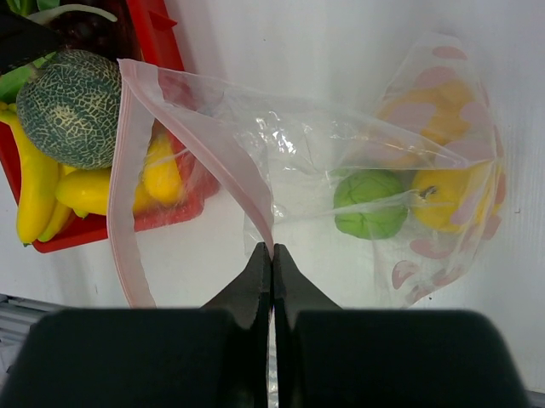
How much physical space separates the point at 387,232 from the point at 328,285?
0.10 m

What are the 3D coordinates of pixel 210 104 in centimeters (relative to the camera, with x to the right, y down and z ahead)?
(-7.3, -11.6, 37.2)

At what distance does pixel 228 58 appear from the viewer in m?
0.38

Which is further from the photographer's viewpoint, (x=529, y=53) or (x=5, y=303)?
(x=5, y=303)

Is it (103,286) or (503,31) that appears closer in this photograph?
(503,31)

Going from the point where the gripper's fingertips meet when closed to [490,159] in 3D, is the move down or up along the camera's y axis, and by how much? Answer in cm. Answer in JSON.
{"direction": "up", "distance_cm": 5.9}

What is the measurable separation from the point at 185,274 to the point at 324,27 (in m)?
0.36

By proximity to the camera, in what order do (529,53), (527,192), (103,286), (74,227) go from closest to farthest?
(529,53)
(527,192)
(74,227)
(103,286)

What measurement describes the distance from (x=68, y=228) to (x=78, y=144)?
19.9 cm

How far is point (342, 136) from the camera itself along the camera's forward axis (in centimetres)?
34.6

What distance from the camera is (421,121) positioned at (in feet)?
0.99

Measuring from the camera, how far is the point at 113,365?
0.102 ft

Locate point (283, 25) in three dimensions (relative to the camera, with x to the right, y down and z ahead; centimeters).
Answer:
(0.8, -19.0, 34.6)

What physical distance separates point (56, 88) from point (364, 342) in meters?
0.34

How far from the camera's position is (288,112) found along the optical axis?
363 millimetres

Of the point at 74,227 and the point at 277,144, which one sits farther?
the point at 74,227

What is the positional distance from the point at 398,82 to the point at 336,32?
0.260 feet

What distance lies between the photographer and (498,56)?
28.7 cm

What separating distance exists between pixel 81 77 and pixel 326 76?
0.23m

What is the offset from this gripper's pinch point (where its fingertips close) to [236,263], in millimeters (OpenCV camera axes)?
(-50, 54, 288)

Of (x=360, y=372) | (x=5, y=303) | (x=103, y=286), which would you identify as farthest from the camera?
(x=5, y=303)

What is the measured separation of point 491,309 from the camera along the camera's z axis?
338 mm

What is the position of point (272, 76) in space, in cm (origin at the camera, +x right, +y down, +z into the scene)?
(-0.3, -14.4, 36.3)

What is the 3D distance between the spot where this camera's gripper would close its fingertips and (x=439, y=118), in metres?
0.23

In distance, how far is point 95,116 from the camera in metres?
0.29

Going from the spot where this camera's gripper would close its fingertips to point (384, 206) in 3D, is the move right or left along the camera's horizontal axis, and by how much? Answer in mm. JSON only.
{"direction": "right", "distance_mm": 107}

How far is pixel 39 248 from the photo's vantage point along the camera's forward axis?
45.2 cm
